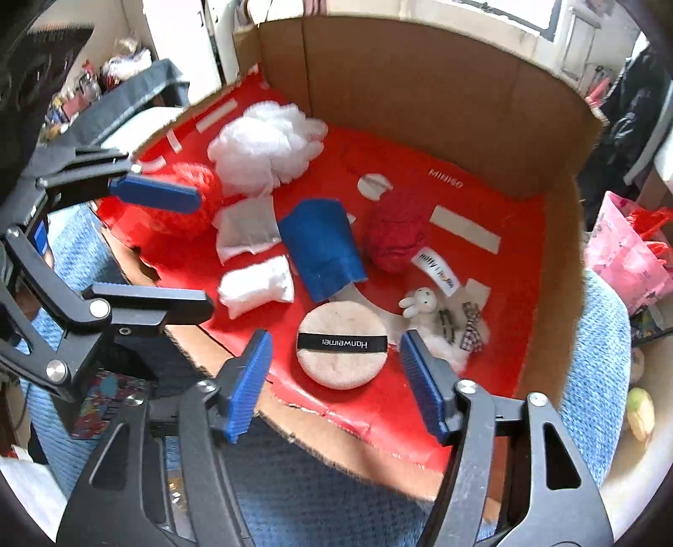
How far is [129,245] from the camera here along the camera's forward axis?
0.183 meters

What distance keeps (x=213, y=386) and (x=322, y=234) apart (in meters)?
0.121

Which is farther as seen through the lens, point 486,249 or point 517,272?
point 486,249

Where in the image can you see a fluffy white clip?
(446,352)

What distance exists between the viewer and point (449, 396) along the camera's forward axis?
0.221 feet

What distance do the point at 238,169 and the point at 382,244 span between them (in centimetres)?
11.4

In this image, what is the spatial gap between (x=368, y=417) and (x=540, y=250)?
0.574 feet

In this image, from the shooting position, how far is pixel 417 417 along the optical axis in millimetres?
130

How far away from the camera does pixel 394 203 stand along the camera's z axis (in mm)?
173

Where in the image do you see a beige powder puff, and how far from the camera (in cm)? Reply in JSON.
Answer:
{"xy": [340, 344], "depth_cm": 14.5}

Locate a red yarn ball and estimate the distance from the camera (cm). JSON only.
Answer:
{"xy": [395, 235], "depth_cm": 15.9}

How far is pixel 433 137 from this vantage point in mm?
223

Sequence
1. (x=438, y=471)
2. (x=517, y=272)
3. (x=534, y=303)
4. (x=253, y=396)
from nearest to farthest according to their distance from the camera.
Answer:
1. (x=253, y=396)
2. (x=438, y=471)
3. (x=534, y=303)
4. (x=517, y=272)

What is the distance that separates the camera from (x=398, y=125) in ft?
0.769

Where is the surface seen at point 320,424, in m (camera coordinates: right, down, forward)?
(-0.007, 0.081, 0.118)

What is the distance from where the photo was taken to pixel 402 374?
145 mm

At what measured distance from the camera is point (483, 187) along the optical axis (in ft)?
0.720

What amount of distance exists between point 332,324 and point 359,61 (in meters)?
0.237

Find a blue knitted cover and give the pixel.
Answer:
(319, 496)

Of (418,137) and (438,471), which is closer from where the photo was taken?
(438,471)

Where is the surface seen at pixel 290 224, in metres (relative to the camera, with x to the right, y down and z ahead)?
(-0.031, -0.032, 0.182)

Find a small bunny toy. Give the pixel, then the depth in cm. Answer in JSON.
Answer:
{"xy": [418, 301], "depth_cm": 15.1}

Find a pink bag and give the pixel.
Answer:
[626,256]
